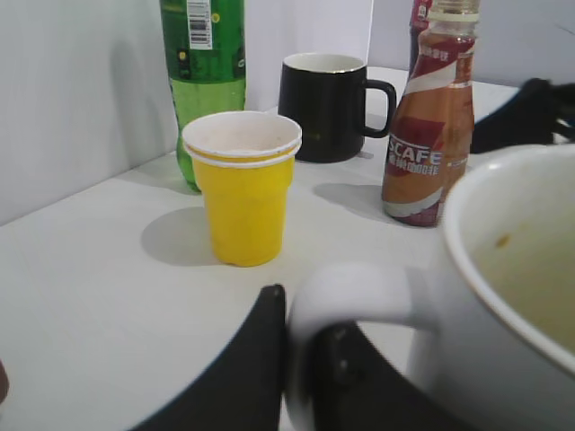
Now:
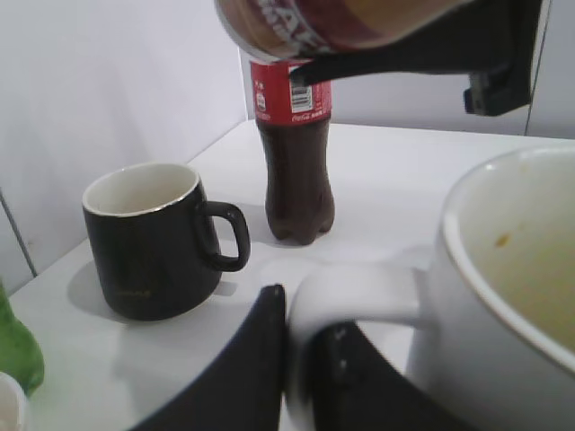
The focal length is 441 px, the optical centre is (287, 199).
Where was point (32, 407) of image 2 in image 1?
hidden
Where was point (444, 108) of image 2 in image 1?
[555, 73]
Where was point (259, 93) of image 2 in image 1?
[422, 5]
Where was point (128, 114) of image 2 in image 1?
[293, 29]
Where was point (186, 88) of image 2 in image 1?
[332, 22]
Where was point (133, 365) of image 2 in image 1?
[304, 180]
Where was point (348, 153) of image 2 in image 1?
hidden
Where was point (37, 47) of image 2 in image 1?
out of view
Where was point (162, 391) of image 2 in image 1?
[328, 193]
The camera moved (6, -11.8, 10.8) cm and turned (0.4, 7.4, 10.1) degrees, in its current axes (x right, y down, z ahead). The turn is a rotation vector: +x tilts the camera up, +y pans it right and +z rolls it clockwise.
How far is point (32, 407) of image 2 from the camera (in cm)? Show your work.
In image 1: hidden, so can't triangulate
Depth ≈ 26.3 cm
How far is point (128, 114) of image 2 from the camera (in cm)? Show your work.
In image 1: (293, 29)
Lens distortion: small
Corrected for the turn = (293, 29) rotated by (-0.4, -7.4, -10.1) degrees = (206, 37)
Parallax in x = 206 - 128 = 78 px
Pixels from centre = 206 - 287 = -81 px
Depth = (focal length × move right - pixels from centre × move ahead) / parallax = (441 × 6 - (-81) × 10.8) / 78 = (2646 - (-874.8)) / 78 = 3520.8 / 78 = 45.1 cm
